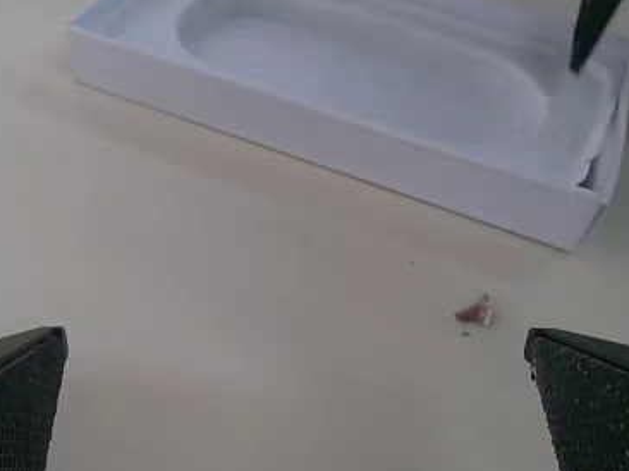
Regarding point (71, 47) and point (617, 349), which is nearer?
point (617, 349)

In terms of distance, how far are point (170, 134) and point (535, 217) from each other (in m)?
0.114

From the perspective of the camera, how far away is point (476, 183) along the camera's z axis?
0.204m

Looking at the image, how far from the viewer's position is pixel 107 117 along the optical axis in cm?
22.1

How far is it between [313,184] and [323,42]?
7.7 centimetres

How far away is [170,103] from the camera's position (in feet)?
0.739

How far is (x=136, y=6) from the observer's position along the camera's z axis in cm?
25.5

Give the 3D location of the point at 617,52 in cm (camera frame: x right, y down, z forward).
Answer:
(10.8, -6.5, 26.1)

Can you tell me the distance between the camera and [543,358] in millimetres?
103

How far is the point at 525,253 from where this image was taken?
0.207 meters

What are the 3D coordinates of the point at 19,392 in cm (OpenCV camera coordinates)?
(-3.6, 1.9, 7.8)

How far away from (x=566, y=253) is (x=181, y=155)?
12.0 centimetres

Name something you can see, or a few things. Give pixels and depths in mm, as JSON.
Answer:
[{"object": "white box", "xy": [341, 134], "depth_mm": 211}]

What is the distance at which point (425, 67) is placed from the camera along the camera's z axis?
0.262 meters

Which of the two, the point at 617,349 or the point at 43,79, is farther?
the point at 43,79

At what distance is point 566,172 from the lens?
8.66 inches

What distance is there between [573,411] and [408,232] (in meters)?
0.117
